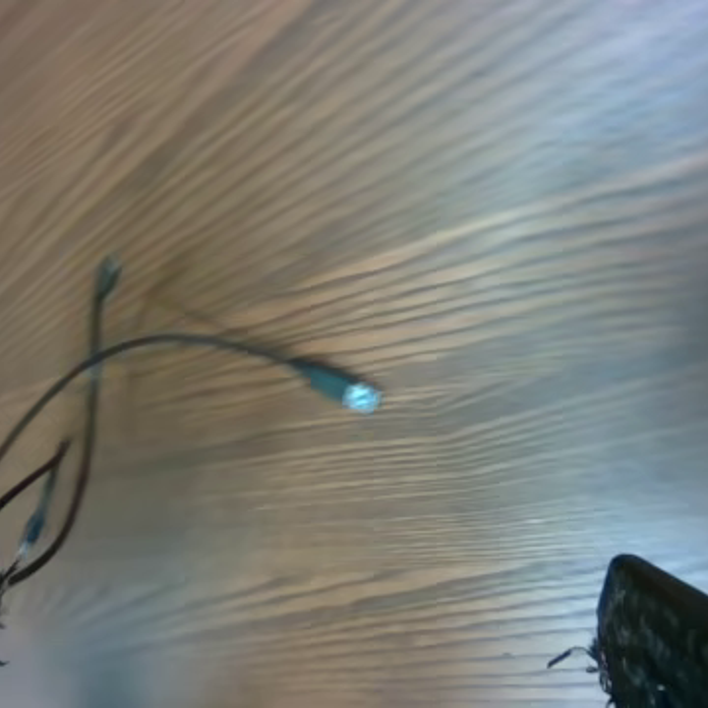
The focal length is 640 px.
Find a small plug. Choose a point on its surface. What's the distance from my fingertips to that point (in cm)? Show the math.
Where the fingertips would meet: pixel (303, 585), depth ≈ 9.5 cm
Small plug: pixel (331, 380), depth ≈ 33.2 cm
Forward = object depth - fingertip depth = 33.2 - 9.5 = 23.7 cm
Right of the fingertips ≈ 1.4 cm
Down from the fingertips ≈ -1.9 cm
Total distance = √(forward² + right² + down²) = √(23.7² + 1.4² + (-1.9)²) = 23.8 cm
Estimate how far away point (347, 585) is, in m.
0.37
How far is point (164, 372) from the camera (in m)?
0.40
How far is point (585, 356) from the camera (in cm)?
26.6
